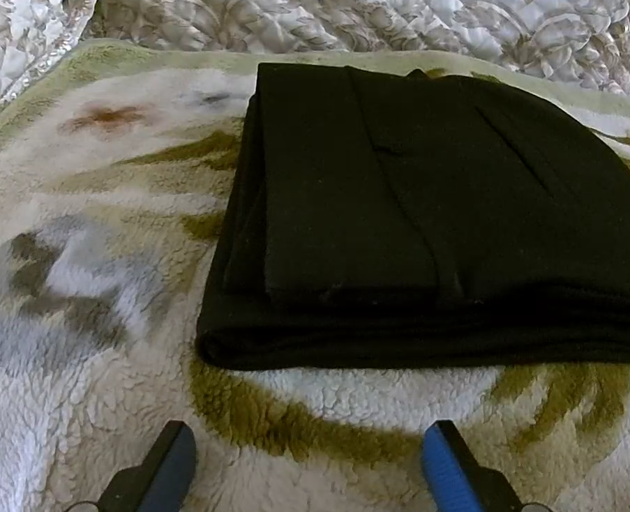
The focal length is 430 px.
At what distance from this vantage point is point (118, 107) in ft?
0.894

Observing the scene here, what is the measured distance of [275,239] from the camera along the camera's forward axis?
130mm

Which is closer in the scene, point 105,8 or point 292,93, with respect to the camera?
point 292,93

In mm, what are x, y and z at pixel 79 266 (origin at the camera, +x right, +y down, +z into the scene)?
(-95, 2, 157)

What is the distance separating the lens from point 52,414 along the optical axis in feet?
0.346

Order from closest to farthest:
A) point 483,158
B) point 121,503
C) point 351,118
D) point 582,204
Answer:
1. point 121,503
2. point 582,204
3. point 483,158
4. point 351,118

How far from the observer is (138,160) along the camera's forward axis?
0.218 metres

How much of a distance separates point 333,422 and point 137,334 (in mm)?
71

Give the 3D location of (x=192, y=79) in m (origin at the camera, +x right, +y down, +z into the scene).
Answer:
(-0.099, -0.148, 0.324)

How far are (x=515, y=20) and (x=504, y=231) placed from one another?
1.279 feet

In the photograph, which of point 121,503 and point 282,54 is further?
point 282,54

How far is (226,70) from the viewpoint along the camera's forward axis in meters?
0.343

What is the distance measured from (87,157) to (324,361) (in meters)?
0.185

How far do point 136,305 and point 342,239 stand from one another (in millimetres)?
77

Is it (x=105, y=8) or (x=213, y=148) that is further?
(x=105, y=8)

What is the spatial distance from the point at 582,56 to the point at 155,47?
0.483 meters

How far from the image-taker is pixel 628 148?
0.938 ft

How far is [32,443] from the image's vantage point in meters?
0.098

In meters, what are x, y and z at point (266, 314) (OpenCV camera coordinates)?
(-0.014, 0.017, 0.125)

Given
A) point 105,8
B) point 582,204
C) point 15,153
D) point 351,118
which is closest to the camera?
point 582,204

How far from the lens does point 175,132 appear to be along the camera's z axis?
24.7 cm

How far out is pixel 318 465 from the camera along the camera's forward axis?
10.5cm

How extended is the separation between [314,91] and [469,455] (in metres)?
0.183
